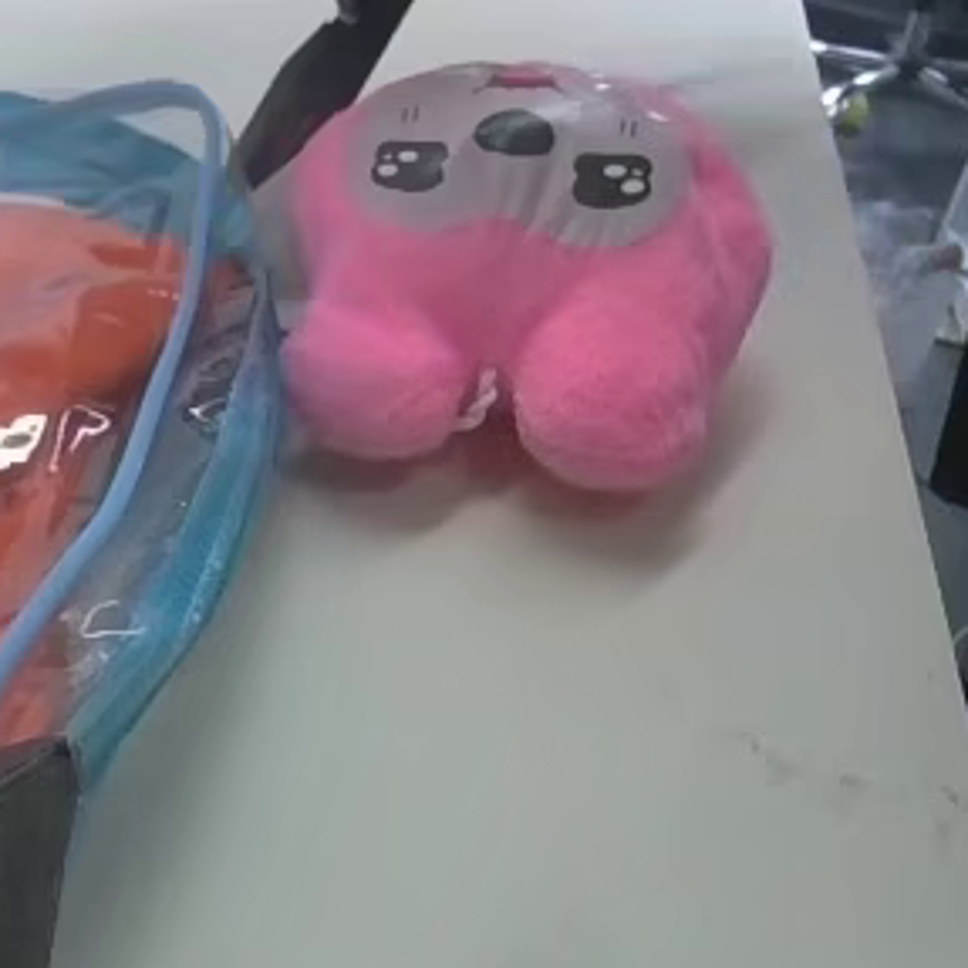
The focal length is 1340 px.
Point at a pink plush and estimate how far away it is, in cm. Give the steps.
Location: (534, 241)
Edge pixels: (300, 240), (758, 301)
Size in pixels = √((758 - 300)² + (301 - 240)²) = 462 px
True size ≈ 8.9 cm
Distance from the camera = focal length × true size / size in pixels = 1340 × 8.9 / 462 = 25.8 cm
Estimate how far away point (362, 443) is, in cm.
24.3
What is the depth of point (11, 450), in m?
0.195
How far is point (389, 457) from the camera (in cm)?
25.0
